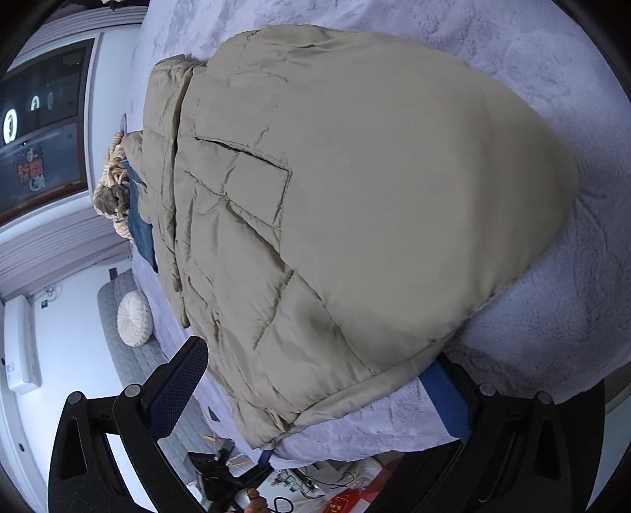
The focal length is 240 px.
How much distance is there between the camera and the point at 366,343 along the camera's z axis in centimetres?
11.7

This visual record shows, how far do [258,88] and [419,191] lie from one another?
0.117 meters

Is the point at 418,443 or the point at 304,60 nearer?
the point at 304,60

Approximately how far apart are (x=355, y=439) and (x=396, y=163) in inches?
8.35

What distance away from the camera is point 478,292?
0.073 m

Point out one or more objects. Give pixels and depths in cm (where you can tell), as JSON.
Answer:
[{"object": "patch pocket", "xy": [256, 189]}, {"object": "round white cushion", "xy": [134, 317], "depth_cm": 125.4}]

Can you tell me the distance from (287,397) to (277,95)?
0.710 ft

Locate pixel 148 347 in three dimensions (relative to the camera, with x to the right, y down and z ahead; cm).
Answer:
(-108.9, 53.5, 132.7)

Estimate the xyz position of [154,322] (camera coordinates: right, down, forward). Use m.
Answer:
(-0.990, 0.342, 1.312)

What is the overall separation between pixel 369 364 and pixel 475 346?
0.056 meters

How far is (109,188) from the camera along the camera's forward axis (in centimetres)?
76.0

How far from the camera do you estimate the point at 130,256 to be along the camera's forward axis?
2171mm

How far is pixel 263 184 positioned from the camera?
138 mm

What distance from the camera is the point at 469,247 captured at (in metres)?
0.071

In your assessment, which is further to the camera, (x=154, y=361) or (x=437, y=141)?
(x=154, y=361)

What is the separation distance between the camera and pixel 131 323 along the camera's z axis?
1258 mm

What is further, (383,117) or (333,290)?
(333,290)

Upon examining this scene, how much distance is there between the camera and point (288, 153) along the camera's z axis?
0.121 metres
